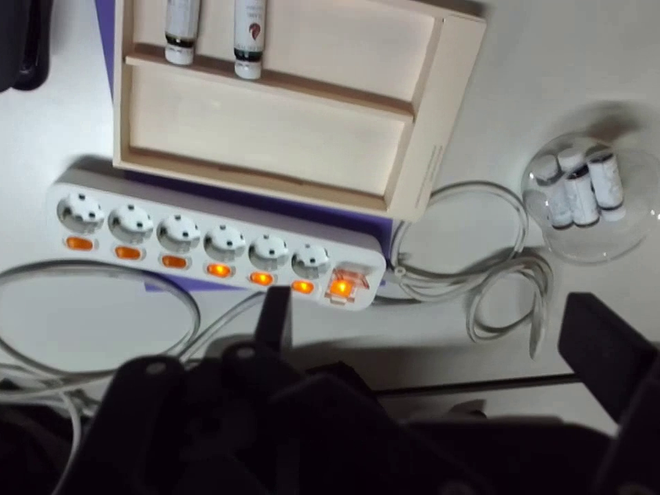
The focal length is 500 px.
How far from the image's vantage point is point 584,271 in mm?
602

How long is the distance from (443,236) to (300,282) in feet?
0.547

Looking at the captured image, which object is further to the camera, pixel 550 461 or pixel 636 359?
pixel 636 359

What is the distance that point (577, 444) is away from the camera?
9.0cm

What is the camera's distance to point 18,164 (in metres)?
0.487

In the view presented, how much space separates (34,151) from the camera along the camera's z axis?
19.00 inches

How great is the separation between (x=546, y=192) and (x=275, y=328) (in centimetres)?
45.7

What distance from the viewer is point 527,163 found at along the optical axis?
52.2 centimetres

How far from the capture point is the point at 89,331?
1.916 ft

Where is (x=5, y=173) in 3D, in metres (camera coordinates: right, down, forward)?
(-0.311, -0.071, 0.490)

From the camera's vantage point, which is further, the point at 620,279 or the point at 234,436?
the point at 620,279

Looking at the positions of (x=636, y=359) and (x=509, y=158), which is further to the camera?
(x=509, y=158)

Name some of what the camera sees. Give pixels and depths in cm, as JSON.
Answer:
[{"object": "bottles", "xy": [249, 31], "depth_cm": 41.7}]

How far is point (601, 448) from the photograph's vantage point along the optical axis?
0.289ft

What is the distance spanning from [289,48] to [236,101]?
68mm

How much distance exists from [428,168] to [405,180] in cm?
2.4

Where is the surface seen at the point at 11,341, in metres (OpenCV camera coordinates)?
(-0.363, 0.107, 0.581)

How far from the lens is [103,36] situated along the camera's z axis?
0.440 m
